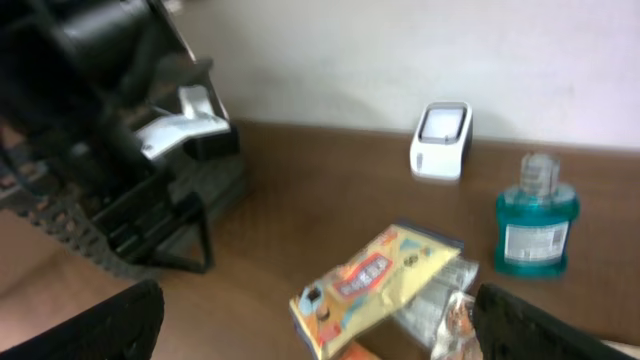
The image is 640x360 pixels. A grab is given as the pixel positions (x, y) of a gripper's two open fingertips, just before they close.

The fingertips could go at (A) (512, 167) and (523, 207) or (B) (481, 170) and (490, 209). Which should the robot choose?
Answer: A

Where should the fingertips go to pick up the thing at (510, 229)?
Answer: [[500, 187], [579, 183]]

